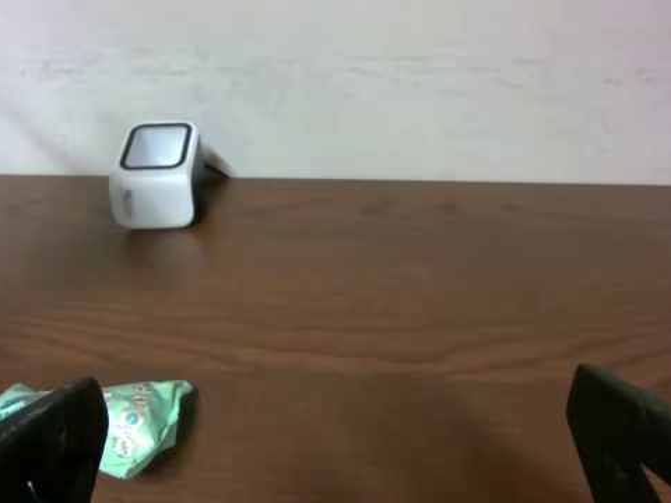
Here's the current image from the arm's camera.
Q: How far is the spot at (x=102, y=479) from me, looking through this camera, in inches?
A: Roughly 9.9 inches
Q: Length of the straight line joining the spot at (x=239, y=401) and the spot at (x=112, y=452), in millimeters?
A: Roughly 83 millimeters
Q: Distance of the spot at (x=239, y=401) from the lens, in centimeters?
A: Roughly 29.8 centimeters
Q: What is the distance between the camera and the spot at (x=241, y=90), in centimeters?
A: Roughly 55.4 centimeters
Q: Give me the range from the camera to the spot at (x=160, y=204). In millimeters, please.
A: Roughly 476 millimeters
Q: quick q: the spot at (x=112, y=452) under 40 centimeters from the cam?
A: Yes
